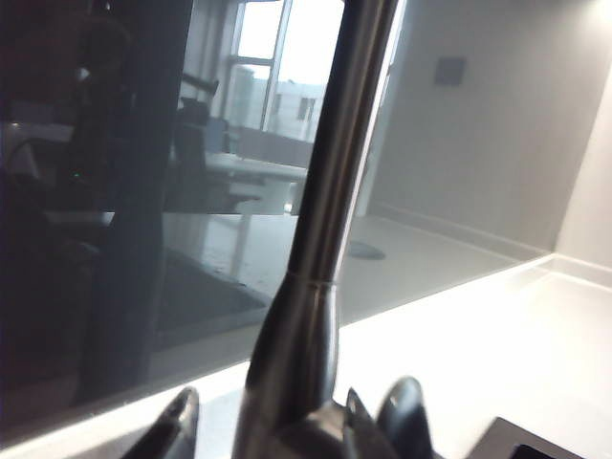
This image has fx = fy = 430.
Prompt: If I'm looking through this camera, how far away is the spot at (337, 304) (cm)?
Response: 18.8

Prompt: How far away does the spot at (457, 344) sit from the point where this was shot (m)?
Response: 0.543

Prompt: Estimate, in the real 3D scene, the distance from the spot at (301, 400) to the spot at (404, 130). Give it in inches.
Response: 11.8

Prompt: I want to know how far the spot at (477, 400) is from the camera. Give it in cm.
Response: 41.0

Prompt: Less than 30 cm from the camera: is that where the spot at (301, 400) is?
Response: yep

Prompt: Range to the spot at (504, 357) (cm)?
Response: 53.3

